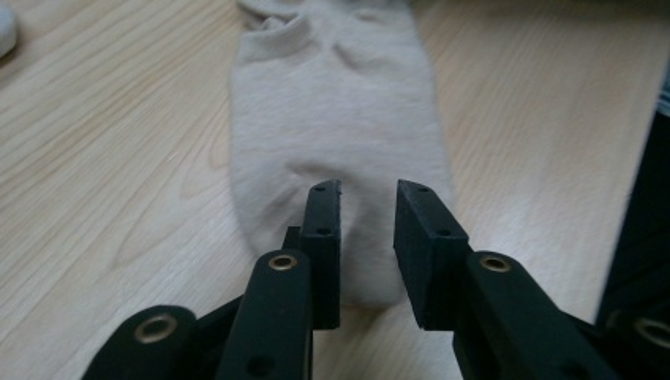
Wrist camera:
So how far away from us is the spot at (319, 157) in this picture? Report lengths in centimeters.
Answer: 13.2
So how far away from us is the spot at (558, 282) in this picture? Report lengths in centimeters.
Answer: 12.0
So how far away from us is the spot at (552, 136) in this picture? Report lengths in centimeters.
Answer: 14.7
